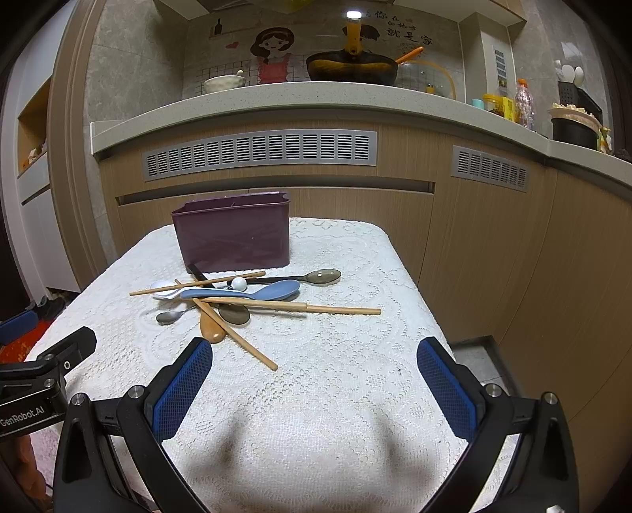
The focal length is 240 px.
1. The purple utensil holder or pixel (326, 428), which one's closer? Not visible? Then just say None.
Pixel (326, 428).
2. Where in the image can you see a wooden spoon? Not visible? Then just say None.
(211, 325)
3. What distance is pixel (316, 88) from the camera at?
401 mm.
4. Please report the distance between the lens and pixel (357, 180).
530 mm.
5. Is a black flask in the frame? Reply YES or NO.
NO.
